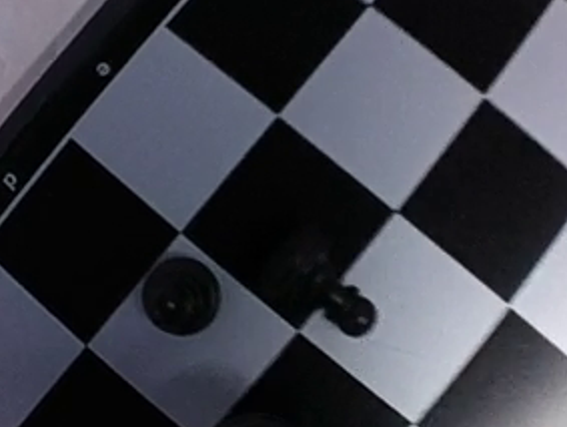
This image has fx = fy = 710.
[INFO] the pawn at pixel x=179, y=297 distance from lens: 14cm.
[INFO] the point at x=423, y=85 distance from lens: 15cm.
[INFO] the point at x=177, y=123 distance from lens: 15cm.
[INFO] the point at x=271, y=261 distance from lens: 14cm.
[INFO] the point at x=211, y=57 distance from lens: 15cm.
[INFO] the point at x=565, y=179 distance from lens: 15cm.
